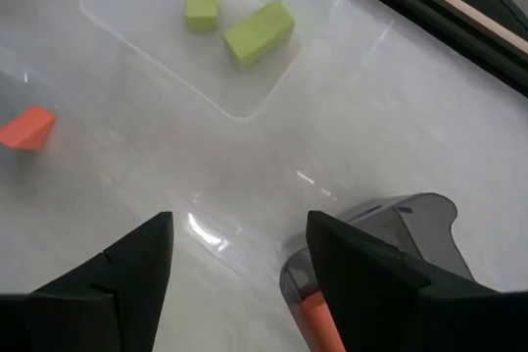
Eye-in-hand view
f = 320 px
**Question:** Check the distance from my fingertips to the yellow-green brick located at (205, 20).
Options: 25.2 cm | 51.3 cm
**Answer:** 25.2 cm

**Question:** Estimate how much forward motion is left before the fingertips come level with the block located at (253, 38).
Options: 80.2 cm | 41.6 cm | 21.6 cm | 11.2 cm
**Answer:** 21.6 cm

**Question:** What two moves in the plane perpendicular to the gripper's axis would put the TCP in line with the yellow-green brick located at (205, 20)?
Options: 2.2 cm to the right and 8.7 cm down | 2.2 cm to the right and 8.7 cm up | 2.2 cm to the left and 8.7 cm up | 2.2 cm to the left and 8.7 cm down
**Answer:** 2.2 cm to the left and 8.7 cm up

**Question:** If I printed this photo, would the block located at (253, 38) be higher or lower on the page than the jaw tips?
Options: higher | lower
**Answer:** higher

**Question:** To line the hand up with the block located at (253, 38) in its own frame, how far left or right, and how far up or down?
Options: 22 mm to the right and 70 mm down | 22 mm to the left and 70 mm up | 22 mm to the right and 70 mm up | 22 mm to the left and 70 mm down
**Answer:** 22 mm to the right and 70 mm up

